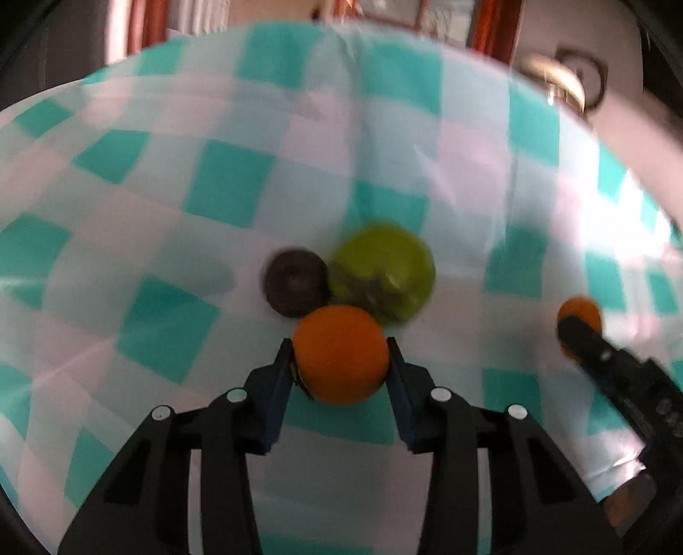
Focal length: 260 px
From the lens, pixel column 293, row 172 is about 0.166 m away.
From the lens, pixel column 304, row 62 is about 0.134 m away.
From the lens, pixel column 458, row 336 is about 0.156 m away.
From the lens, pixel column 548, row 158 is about 0.141 m away.
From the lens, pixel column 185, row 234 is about 0.150 m away.
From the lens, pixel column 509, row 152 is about 0.143 m away.
